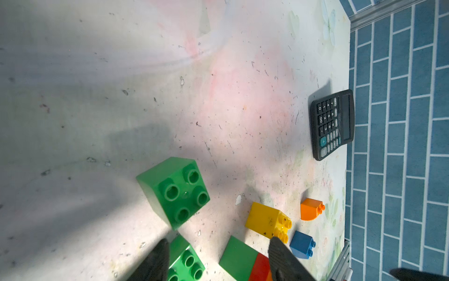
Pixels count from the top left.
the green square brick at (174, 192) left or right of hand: left
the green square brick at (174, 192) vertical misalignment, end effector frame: up by 1.0 inches
